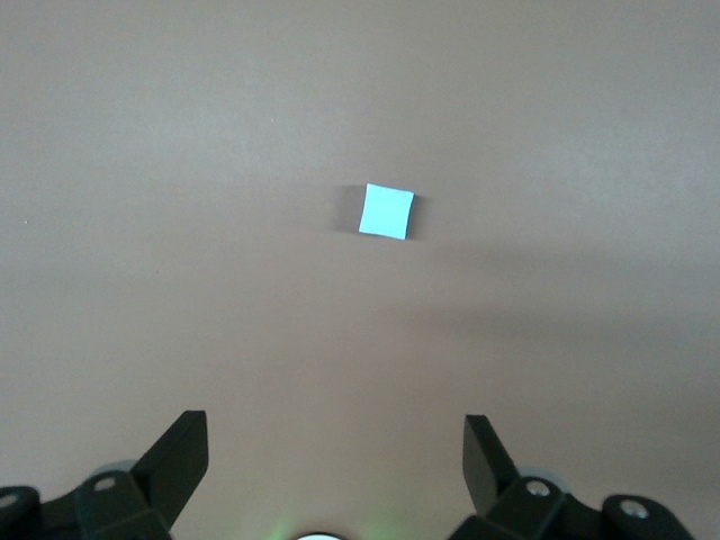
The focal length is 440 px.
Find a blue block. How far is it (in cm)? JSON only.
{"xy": [386, 213], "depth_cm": 54.3}
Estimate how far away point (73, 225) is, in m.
0.62
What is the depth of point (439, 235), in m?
0.61
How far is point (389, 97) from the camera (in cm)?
57.8
